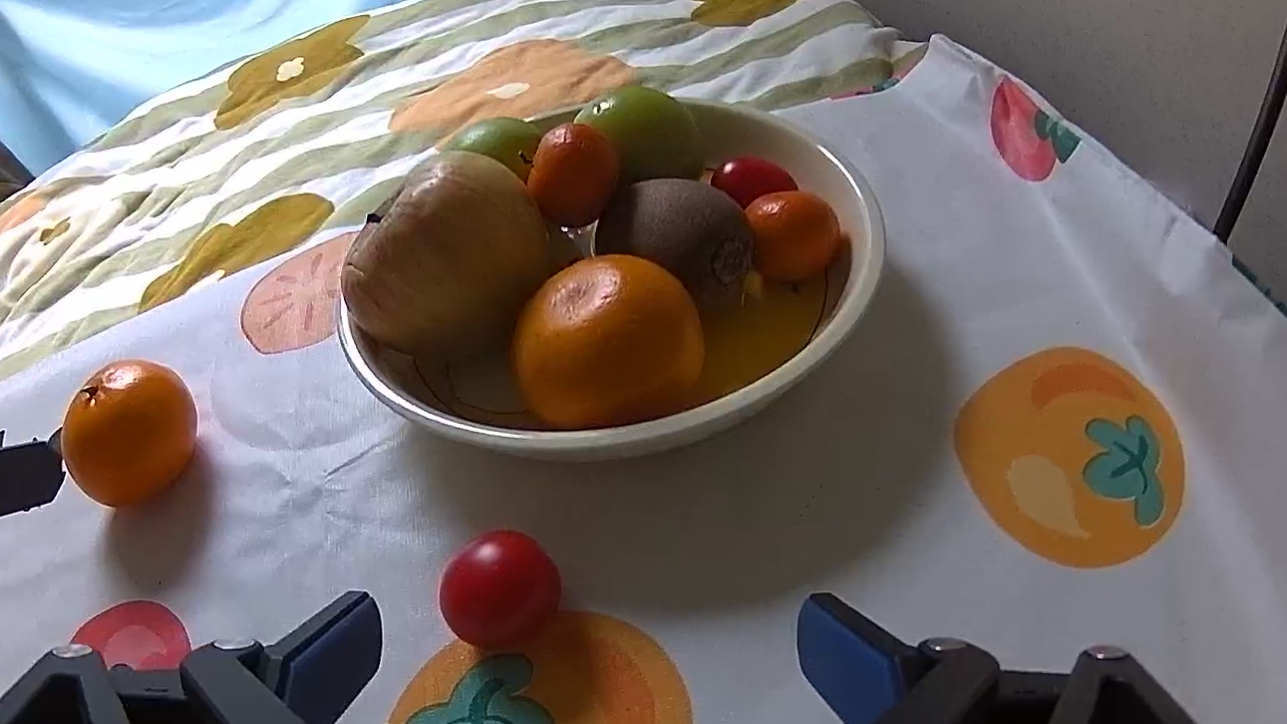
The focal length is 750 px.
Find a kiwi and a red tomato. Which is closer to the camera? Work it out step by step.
Kiwi: at (681, 225), depth ≈ 23.6 cm
Red tomato: at (498, 585), depth ≈ 19.2 cm
Depths: 19.2 < 23.6
Answer: red tomato
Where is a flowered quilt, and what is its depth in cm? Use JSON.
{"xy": [271, 153], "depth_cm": 85.4}
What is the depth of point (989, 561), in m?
0.190
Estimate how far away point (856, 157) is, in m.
0.321
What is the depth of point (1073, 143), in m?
0.243
